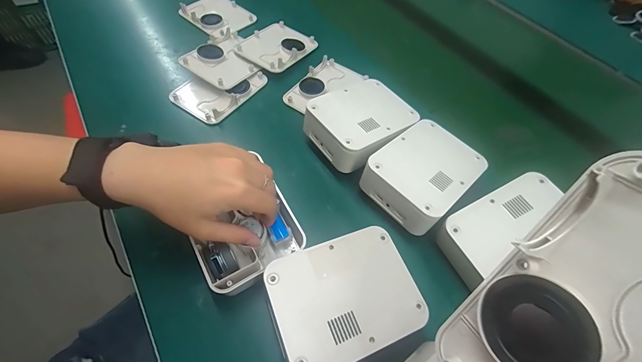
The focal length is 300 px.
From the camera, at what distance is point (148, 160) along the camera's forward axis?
0.795 feet

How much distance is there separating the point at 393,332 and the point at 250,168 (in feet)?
0.60

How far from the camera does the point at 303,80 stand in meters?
0.47

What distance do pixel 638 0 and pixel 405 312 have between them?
95.3cm

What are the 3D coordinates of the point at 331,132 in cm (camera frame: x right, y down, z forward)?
(1.2, -5.7, 34.8)

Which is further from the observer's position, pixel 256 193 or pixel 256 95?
pixel 256 95

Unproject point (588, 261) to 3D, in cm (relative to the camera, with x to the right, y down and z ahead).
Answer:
(10.5, 3.1, 11.7)

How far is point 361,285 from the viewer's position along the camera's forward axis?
10.43 inches

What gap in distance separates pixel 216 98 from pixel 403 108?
0.27 meters

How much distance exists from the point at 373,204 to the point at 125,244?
0.950 feet

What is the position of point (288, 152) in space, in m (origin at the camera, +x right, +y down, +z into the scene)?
(-0.044, -0.039, 0.406)

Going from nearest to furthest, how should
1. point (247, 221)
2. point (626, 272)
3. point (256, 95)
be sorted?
1. point (626, 272)
2. point (247, 221)
3. point (256, 95)

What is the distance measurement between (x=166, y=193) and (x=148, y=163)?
31 millimetres

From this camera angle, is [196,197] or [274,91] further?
[274,91]

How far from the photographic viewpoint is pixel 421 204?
0.996 feet

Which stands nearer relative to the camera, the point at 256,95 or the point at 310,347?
the point at 310,347

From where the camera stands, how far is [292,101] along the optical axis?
1.477ft

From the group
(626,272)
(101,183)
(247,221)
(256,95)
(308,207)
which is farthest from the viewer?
(256,95)

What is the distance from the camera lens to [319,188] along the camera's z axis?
37.8 cm

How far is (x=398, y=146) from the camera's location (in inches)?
13.77

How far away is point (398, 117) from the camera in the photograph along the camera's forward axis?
376mm

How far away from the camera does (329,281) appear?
0.26 m

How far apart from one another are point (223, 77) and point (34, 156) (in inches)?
9.98
